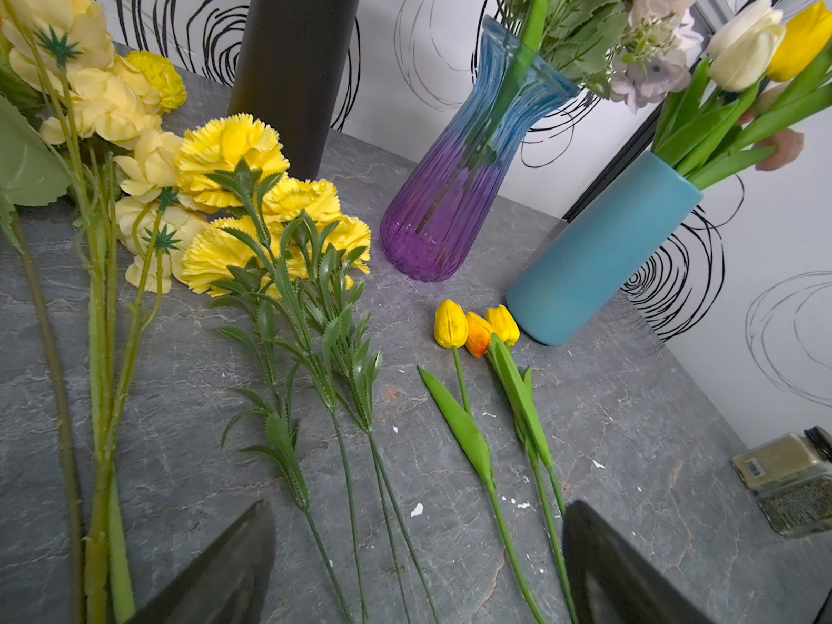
the yellow-orange tulip at (450, 319) left-right offset: 3cm right
the vase at (433, 219) from gripper fingertips: 30cm
depth at the yellow-orange tulip at (450, 319): 34cm
